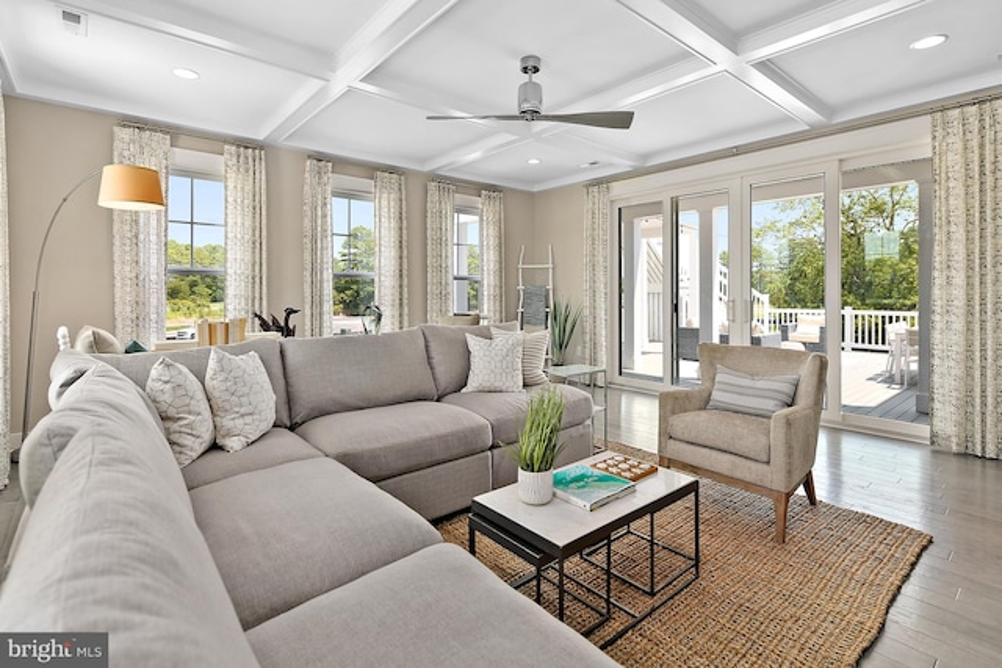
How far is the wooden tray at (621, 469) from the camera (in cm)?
218.1
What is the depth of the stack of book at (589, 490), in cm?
194.2
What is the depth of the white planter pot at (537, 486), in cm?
183.4
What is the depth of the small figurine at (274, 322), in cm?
410.5
